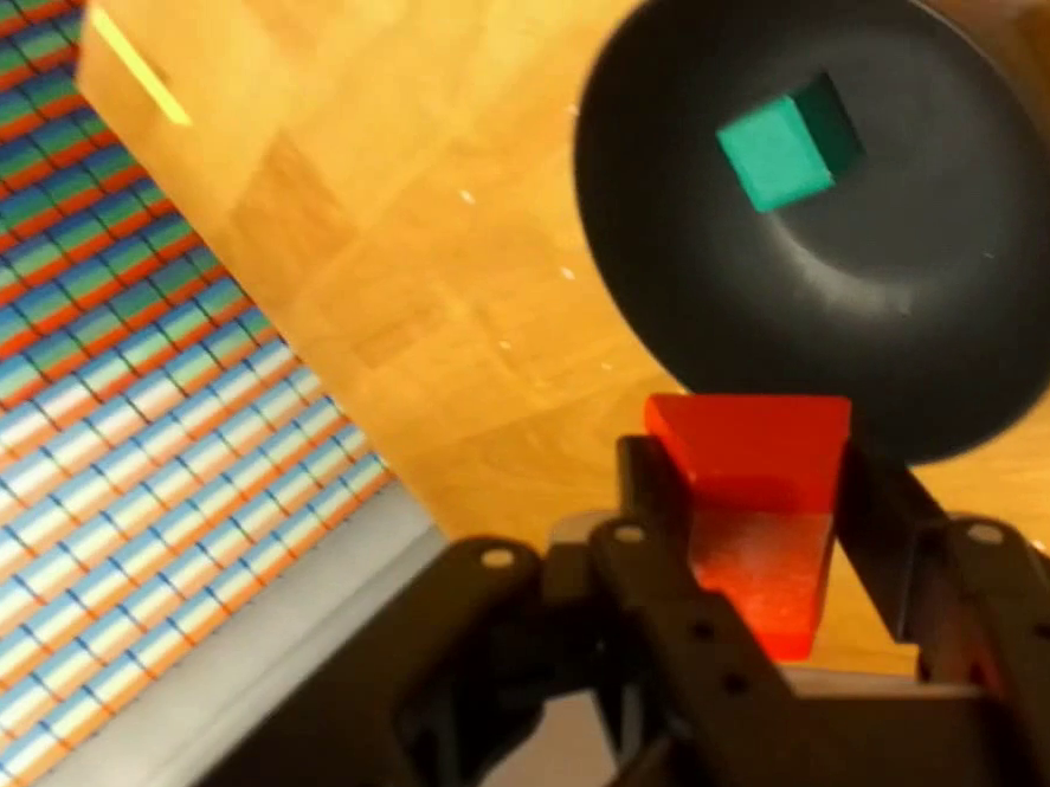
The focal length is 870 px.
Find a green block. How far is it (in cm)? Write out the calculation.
Pixel: (793, 143)
Edge pixels: (737, 176), (848, 120)
Size in pixels = √((848 − 737)² + (176 − 120)²) = 124 px
Actual size ≈ 4.1 cm
Distance = focal length × actual size ÷ size in pixels = 870 × 4.1 ÷ 124 = 28.8 cm
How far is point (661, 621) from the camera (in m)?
0.097
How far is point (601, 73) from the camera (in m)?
0.283
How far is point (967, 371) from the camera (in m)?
0.298
